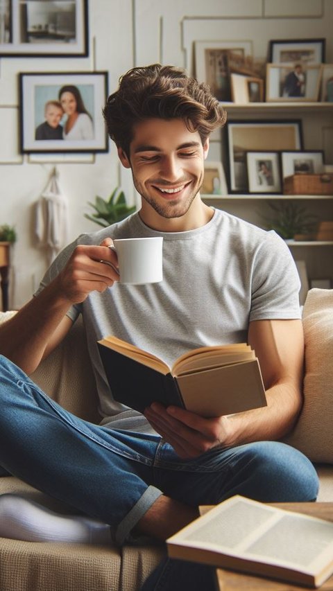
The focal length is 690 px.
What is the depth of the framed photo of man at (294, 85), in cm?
461.3
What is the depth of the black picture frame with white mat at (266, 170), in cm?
464.1
